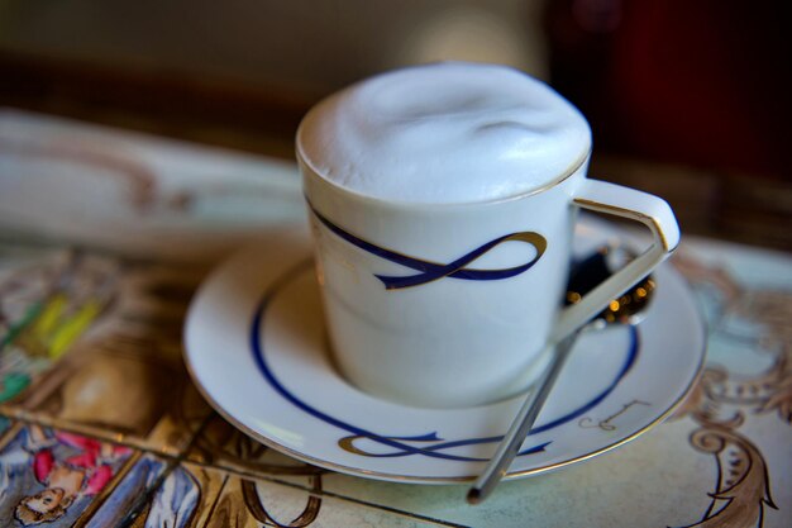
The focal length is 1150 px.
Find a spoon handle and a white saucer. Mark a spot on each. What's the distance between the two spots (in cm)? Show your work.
Spoon handle: at (521, 424), depth ~ 31.8 cm
White saucer: at (413, 442), depth ~ 32.1 cm
Difference across the image ~ 3.1 cm
Depth difference = 32.1 - 31.8 = 0.3 cm
Total distance = sqrt(difference across the image**2 + depth difference**2) = sqrt(3.1**2 + 0.3**2) = 3.1 cm
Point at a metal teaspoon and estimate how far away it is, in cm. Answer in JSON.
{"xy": [563, 350], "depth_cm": 35.5}
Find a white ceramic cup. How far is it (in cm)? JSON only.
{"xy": [461, 279], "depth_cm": 31.1}
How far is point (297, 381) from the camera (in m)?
0.347
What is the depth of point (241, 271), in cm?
39.7
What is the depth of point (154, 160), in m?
0.474
